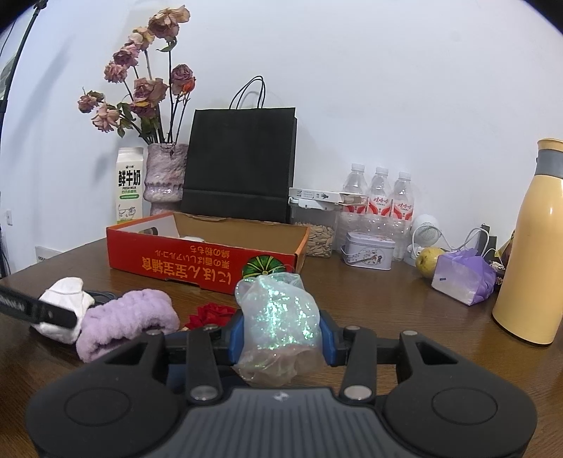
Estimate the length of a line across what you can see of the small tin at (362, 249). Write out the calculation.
Real size ≈ 11.5 cm
Opposite edges: (341, 246), (393, 254)
Apparent size = √((393 − 341)² + (254 − 246)²) = 53 px
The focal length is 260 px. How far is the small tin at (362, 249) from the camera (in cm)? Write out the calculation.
Depth = focal length × real size / apparent size = 260 × 11.5 / 53 = 56.4 cm
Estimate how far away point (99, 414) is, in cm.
3.9
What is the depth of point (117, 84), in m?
0.63
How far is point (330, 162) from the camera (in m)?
0.63
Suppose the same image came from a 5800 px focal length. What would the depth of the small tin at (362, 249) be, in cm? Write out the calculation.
Depth = focal length × real size / apparent size = 5800 × 11.5 / 53 = 1258.5 cm
